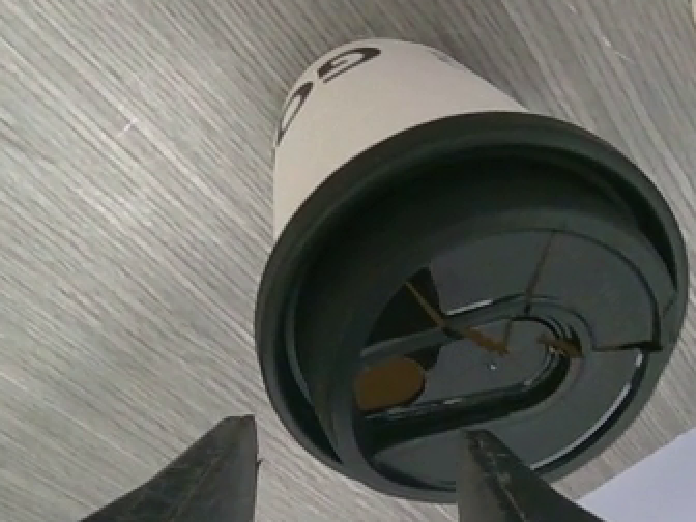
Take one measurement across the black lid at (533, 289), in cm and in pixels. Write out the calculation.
Actual size ≈ 8.7 cm
Endpoints: (259, 352), (685, 255)
Apparent size = √((685 - 259)² + (352 - 255)²) = 437 px
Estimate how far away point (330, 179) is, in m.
0.151
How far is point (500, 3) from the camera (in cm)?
23.7
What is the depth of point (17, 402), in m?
0.287
